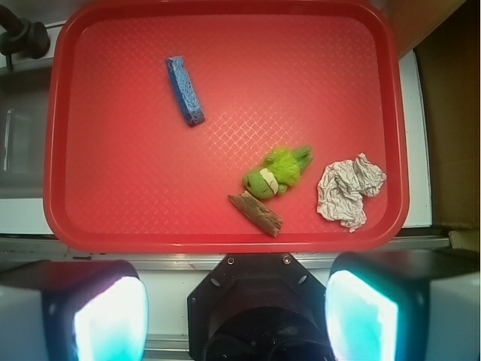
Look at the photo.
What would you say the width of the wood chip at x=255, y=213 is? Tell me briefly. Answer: About 22 mm, judging by the image.
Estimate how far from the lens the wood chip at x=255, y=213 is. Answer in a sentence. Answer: The depth is 266 mm.
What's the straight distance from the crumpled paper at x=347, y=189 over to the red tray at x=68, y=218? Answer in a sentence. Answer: The distance is about 318 mm.
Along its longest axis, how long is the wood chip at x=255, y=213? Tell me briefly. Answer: Approximately 62 mm.
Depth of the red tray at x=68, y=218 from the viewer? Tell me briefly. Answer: Approximately 281 mm.
